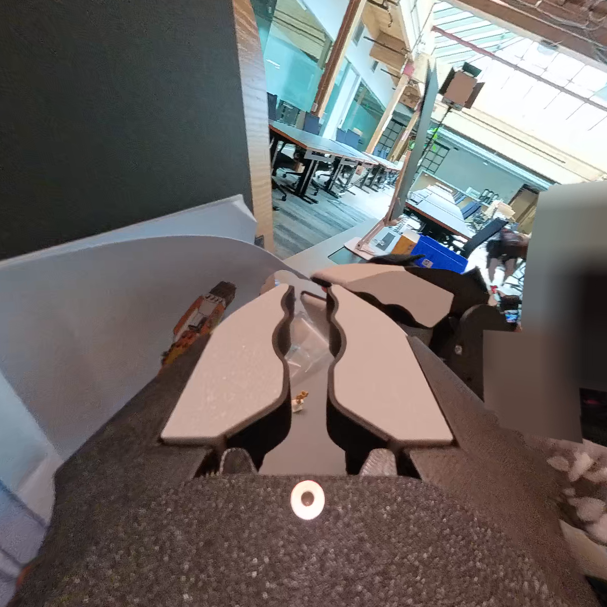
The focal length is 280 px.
<question>Estimate how far from the lens the surface at (123, 183) is. (in inches) Number only.</question>
<answer>3.7</answer>
<question>Checking: how far is the surface at (393, 394) from my camera right now? (in inches) Number only.</question>
<answer>2.8</answer>
<question>Estimate how far from the lens the surface at (41, 490) is. (in inches) Number only.</question>
<answer>3.0</answer>
<question>If I'm looking through this camera, how far away is the surface at (306, 146)? (in inches) Number only.</question>
<answer>110.8</answer>
<question>Between the surface at (209, 390) and the surface at (566, 96), what's closest to the camera?</question>
<answer>surface at (209, 390)</answer>
<question>I want to know how far the surface at (139, 73) is from the camera. (in inches) Number only.</question>
<answer>3.8</answer>
<question>Straight-line distance, the surface at (209, 390) to the surface at (139, 73)? (in inches) Number only.</question>
<answer>4.2</answer>
